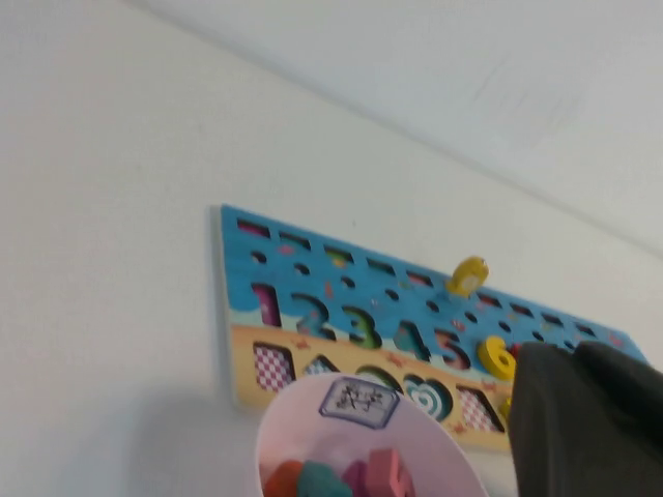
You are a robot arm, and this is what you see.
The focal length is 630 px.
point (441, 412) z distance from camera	39.1 centimetres.
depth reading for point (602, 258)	80.6 centimetres.
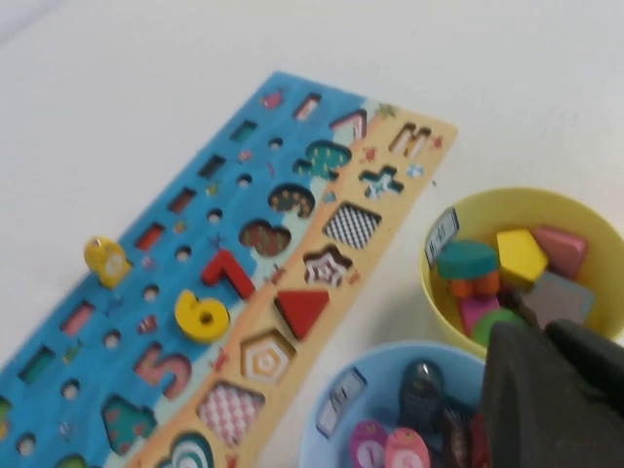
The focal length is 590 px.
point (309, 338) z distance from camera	37.0 centimetres.
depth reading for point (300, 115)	50.9 centimetres.
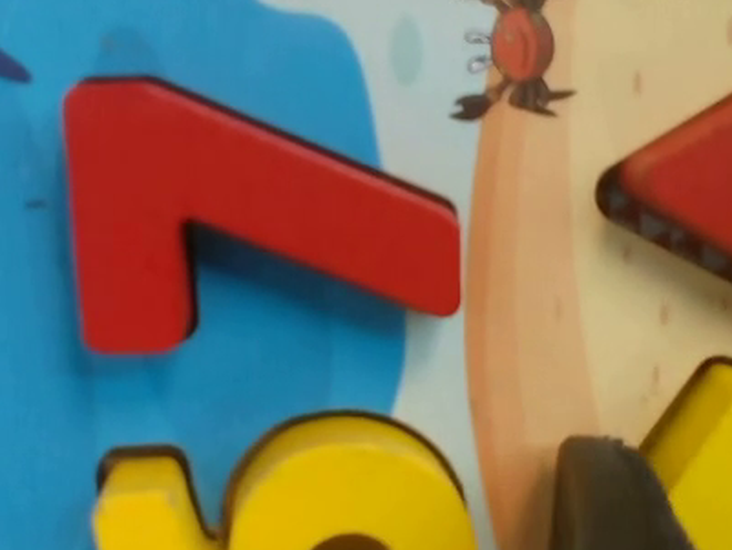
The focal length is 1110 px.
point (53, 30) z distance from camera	10.9 centimetres.
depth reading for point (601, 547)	9.4 centimetres.
